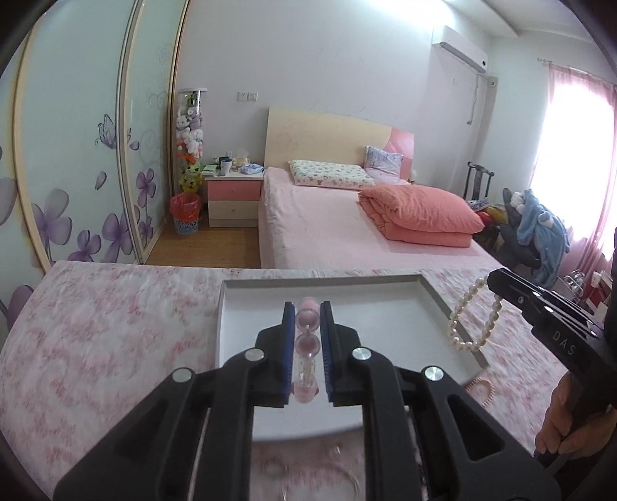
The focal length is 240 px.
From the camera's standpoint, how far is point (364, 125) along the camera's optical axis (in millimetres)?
1962

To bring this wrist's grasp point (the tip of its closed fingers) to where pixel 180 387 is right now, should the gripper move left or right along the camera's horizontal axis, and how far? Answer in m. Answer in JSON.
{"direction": "left", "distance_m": 0.037}

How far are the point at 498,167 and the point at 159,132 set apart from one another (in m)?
3.514

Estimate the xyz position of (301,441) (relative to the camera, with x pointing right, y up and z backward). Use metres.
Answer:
(-0.006, -0.182, -0.174)

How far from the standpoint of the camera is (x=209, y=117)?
1.704 m

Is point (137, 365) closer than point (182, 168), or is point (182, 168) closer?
point (137, 365)

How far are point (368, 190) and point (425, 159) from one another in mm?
1432

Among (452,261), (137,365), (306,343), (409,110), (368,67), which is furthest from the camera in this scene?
(409,110)

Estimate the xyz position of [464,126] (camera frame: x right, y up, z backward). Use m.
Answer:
(1.941, 1.555, -2.155)

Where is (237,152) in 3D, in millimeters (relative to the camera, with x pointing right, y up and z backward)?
(-626, 883, -1924)

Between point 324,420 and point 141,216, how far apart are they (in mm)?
1704

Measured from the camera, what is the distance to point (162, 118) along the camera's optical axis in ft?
4.726

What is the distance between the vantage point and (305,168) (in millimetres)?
1813

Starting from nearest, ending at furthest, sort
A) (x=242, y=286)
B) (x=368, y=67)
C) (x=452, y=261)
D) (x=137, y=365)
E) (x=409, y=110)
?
1. (x=137, y=365)
2. (x=242, y=286)
3. (x=452, y=261)
4. (x=368, y=67)
5. (x=409, y=110)

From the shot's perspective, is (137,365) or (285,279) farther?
(285,279)

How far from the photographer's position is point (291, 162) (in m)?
1.917

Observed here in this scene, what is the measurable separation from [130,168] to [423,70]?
2.787 metres

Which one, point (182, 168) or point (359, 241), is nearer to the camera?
point (359, 241)

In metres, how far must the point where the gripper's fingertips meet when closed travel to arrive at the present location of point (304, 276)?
0.226

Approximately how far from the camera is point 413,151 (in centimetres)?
216.4

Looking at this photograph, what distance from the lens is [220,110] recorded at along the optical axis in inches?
66.62

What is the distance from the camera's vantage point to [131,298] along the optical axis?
280mm

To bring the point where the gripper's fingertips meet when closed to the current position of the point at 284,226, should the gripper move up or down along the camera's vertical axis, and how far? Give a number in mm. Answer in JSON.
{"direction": "up", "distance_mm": 159}

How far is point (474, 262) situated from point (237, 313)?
1.381 m

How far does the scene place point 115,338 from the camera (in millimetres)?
217

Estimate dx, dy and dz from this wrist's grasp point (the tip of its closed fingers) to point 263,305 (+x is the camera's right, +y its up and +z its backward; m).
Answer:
(-0.059, -0.038, -0.182)

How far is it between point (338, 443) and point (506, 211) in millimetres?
2343
